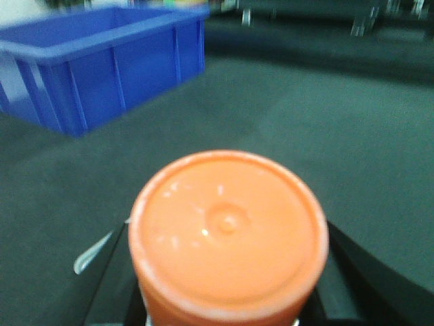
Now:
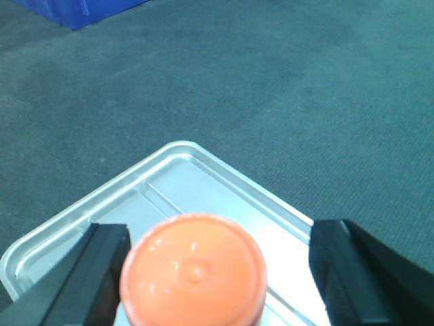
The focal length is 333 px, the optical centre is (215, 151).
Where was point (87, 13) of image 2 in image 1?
[85, 127]
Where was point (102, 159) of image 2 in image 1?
[115, 215]
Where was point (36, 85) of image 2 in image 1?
[62, 177]
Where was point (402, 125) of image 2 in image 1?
hidden
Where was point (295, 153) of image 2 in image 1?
hidden
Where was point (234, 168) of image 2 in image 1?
hidden
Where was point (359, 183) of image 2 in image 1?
hidden
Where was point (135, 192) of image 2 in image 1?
hidden
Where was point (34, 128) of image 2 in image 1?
[70, 203]
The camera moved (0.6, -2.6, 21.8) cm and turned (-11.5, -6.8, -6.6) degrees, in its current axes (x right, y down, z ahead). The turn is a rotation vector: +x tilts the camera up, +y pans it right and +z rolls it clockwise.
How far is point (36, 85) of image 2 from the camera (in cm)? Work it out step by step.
Same point in image 1: (62, 177)
Lens distortion: small
Without the rotation = (62, 177) rotated by (11.5, 6.8, 6.6) degrees = (108, 95)
Parallax in x = 108 - 36 = 72 px
Pixels from centre = 108 - 215 = -107 px
Depth = (focal length * move right - pixels from centre * move ahead) / parallax = (333 * 0.6 - (-107) * 21.8) / 72 = (199.8 - (-2332.6)) / 72 = 2532.4 / 72 = 35.2 cm
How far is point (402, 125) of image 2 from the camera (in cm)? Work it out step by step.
Same point in image 1: hidden, so can't triangulate
Estimated depth ≈ 27.4 cm
